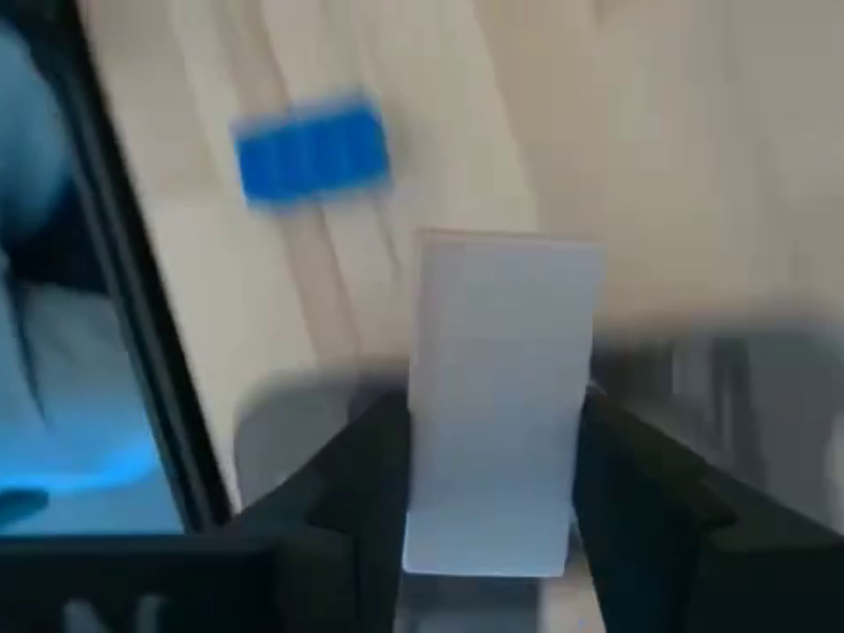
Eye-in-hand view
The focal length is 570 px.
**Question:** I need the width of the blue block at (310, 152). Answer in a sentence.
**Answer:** The blue block at (310, 152) has a width of 38 millimeters.

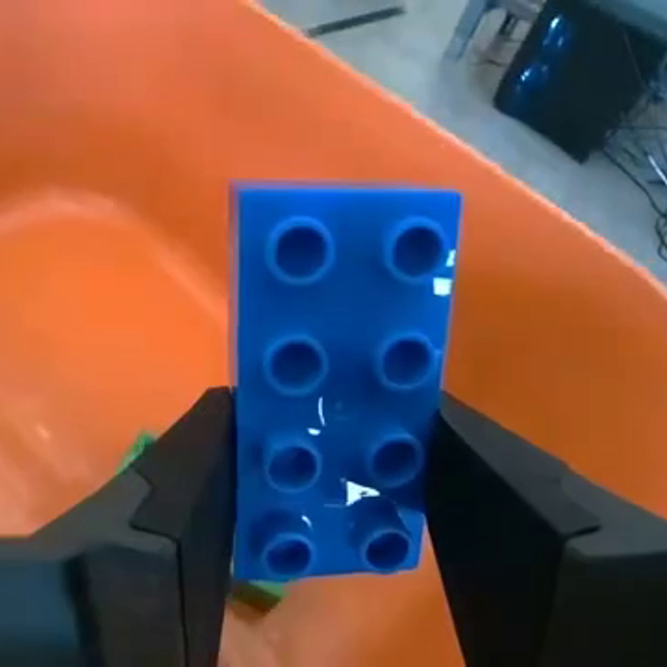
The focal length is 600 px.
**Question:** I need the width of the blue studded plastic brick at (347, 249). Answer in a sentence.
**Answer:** The blue studded plastic brick at (347, 249) has a width of 32 millimeters.

